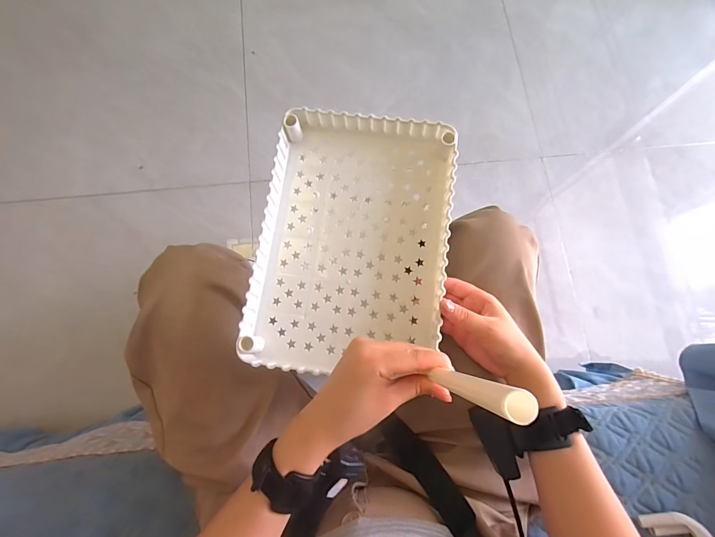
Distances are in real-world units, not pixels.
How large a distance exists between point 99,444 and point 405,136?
62.4 centimetres

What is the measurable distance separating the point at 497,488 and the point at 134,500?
0.448m

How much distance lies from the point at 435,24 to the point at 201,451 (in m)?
1.312

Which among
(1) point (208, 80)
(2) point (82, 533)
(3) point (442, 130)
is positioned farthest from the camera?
(1) point (208, 80)

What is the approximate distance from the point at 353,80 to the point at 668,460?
1.086m

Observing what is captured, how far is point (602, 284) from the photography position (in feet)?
3.132

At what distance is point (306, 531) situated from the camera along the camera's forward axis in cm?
35.7

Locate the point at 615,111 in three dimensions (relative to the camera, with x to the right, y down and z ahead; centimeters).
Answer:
(79.4, -48.4, 113.9)

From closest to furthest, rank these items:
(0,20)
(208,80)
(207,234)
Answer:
(207,234), (208,80), (0,20)

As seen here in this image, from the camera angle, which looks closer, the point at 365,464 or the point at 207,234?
the point at 365,464

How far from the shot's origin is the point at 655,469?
0.482m

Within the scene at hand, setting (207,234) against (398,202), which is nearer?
(398,202)

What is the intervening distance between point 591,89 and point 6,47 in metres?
1.852

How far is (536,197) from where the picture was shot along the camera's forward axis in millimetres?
1019

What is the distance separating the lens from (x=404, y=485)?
0.409 meters

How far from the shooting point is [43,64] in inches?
45.42

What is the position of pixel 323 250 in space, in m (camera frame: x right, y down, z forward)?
(-0.038, -0.020, 0.416)

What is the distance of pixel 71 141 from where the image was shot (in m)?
1.092

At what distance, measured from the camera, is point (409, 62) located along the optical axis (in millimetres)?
1129

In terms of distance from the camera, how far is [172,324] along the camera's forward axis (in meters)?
0.395

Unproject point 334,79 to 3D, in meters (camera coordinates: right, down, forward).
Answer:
(-0.068, -0.554, 1.086)

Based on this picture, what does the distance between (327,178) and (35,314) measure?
98.5 cm
